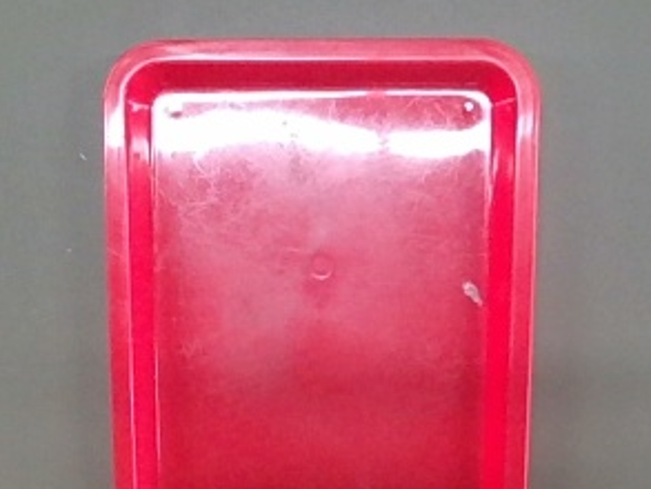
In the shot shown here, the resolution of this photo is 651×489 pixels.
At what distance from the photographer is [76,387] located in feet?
1.877

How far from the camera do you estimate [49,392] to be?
57.3 cm

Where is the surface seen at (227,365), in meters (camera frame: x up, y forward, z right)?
(-0.081, 0.567, -0.065)

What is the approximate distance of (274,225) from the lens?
0.564m

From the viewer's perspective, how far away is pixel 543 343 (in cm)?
56.3

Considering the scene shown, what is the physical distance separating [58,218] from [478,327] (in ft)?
0.934

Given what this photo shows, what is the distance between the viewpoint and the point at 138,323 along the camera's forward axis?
21.56 inches

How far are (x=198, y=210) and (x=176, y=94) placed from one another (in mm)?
74

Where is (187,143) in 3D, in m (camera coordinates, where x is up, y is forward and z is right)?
(0.064, 0.564, -0.089)

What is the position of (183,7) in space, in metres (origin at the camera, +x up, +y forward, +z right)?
(0.148, 0.563, -0.090)

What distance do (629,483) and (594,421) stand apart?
5.0 cm

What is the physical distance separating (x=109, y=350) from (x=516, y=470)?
0.886 feet

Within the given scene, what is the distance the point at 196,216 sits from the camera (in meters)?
0.565

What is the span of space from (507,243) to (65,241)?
0.287 metres

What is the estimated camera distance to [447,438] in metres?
0.565

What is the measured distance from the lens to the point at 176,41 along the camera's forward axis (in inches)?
22.18

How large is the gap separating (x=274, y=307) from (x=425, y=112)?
6.24 inches

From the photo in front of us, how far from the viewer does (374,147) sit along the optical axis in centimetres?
56.1
